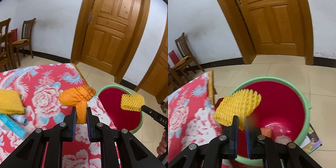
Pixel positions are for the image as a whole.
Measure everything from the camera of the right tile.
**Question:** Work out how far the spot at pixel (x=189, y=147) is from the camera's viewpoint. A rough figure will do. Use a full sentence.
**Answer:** The spot at pixel (x=189, y=147) has a depth from the camera of 5 cm.

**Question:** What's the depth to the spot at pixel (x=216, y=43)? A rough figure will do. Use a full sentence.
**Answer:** The camera is separated from the spot at pixel (x=216, y=43) by 140 cm.

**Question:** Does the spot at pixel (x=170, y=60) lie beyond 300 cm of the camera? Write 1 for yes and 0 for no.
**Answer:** 0

